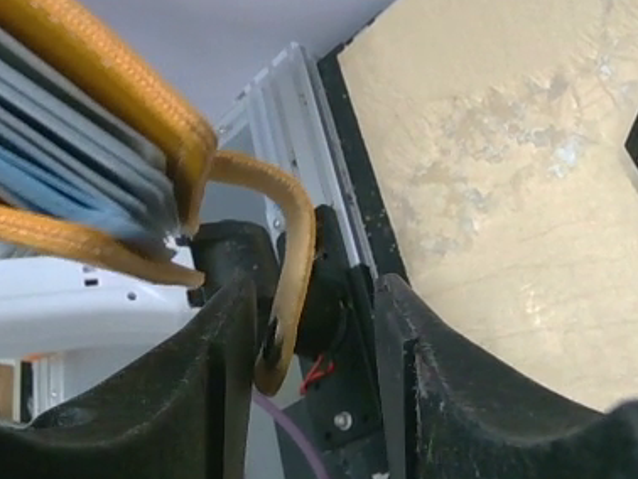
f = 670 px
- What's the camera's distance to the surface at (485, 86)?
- 507mm, roughly.
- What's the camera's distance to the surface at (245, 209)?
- 679mm, roughly.
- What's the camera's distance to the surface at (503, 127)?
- 486mm, roughly.
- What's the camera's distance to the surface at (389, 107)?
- 577mm, roughly.
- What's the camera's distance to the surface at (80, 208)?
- 83mm, roughly.
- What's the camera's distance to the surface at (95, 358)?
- 830mm, roughly.
